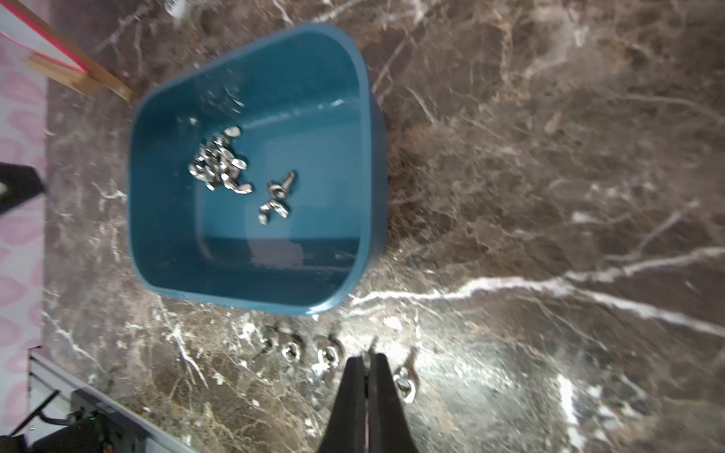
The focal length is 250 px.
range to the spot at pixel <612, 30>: 145 millimeters
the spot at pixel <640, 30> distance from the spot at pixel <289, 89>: 223 millimeters
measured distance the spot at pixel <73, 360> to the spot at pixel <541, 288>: 685 millimeters
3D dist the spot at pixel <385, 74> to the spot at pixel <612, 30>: 137 millimeters
